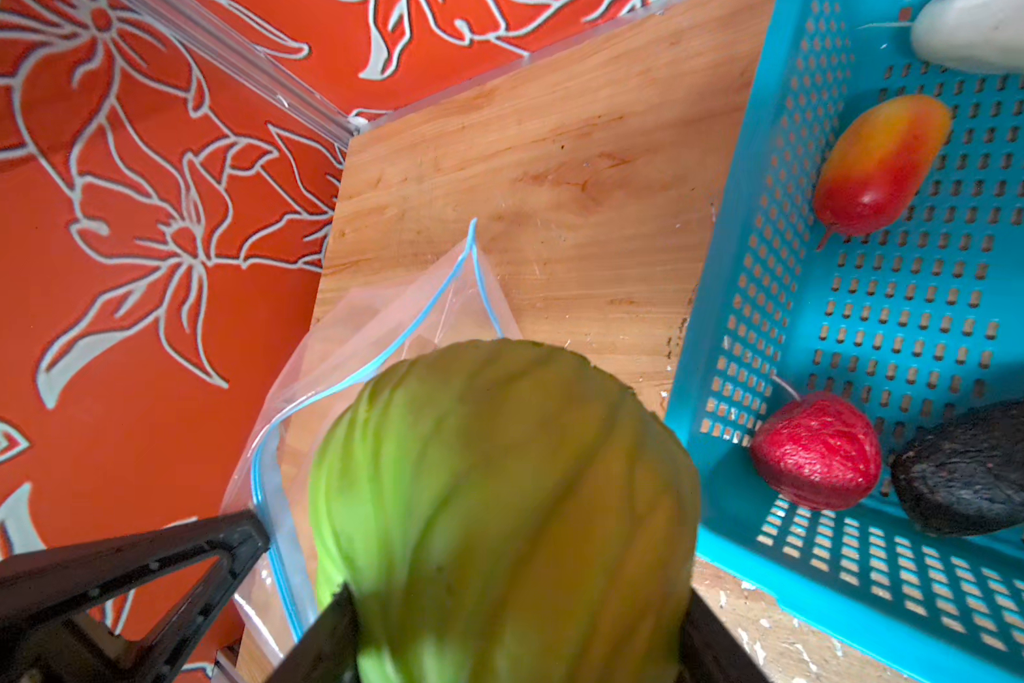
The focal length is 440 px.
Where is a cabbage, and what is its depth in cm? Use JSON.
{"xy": [507, 492], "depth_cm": 7.1}
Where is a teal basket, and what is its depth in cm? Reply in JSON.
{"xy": [951, 312], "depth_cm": 24.6}
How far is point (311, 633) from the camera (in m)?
0.075
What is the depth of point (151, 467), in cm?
53.8
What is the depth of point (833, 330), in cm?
27.7
